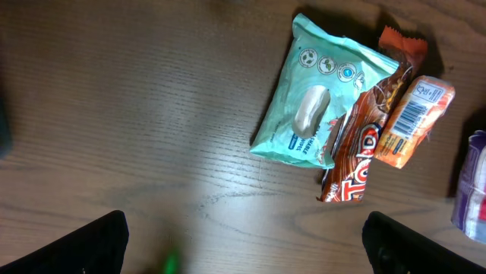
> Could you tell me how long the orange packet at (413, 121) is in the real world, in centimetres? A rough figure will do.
8 cm
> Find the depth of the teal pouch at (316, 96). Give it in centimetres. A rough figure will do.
19 cm
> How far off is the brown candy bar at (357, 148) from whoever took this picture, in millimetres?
220 mm
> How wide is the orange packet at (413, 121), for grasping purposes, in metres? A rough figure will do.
0.03 m
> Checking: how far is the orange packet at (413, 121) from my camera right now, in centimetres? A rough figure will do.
20 cm
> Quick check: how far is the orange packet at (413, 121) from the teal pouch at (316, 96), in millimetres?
90 mm
